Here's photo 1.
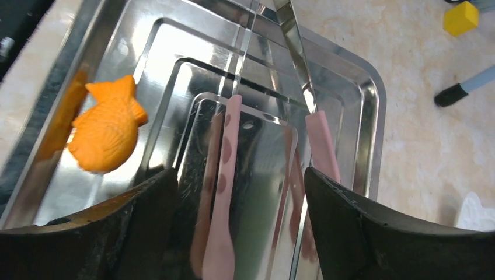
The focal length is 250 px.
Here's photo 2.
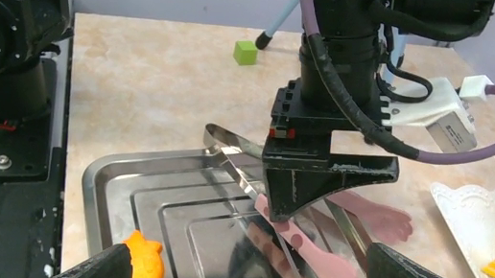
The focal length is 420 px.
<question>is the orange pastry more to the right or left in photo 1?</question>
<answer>Left</answer>
